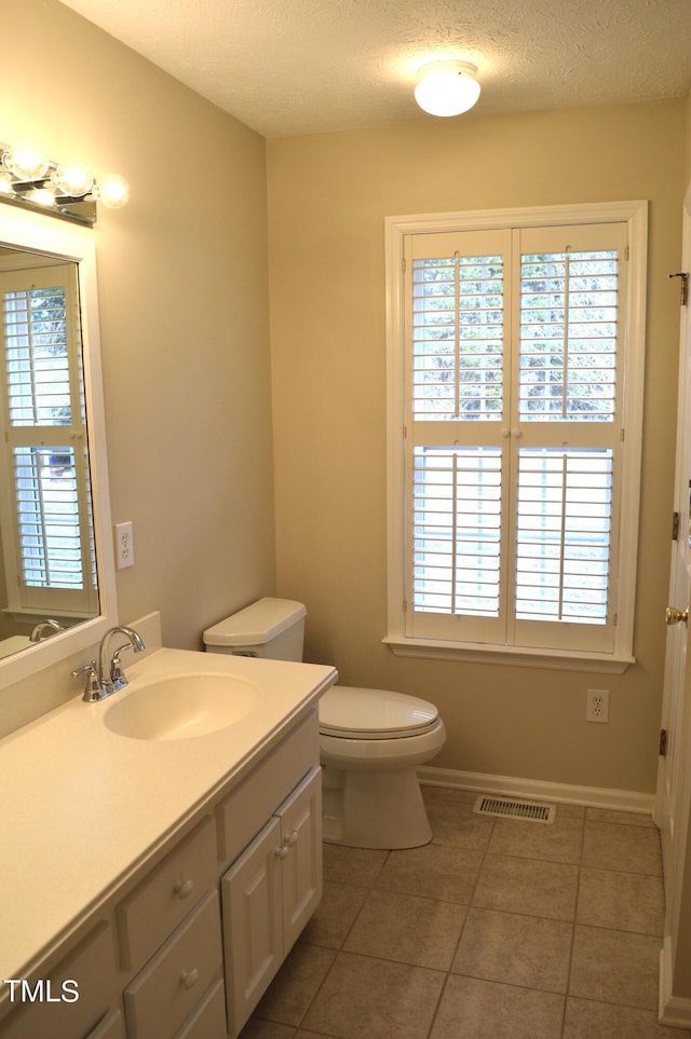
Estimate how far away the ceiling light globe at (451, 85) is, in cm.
231.6
